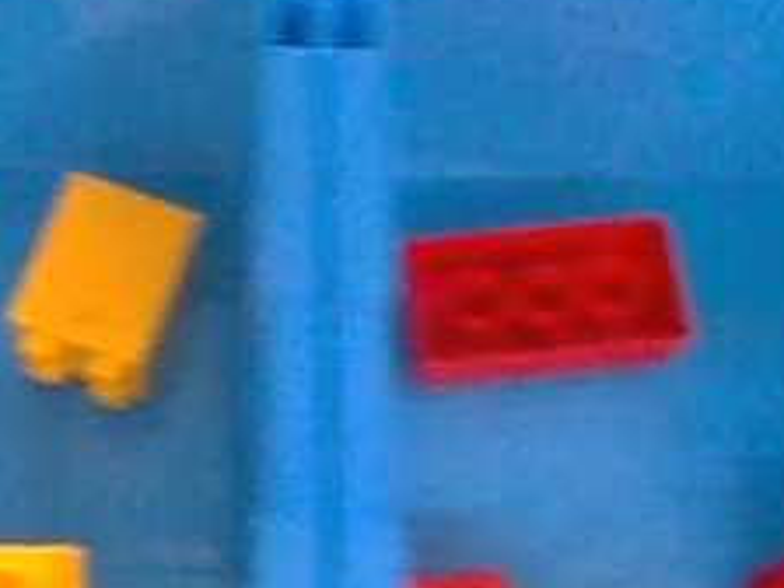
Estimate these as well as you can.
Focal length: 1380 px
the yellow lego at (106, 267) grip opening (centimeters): 3.2
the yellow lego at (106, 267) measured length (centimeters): 4.6
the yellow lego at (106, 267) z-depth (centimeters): 30.9
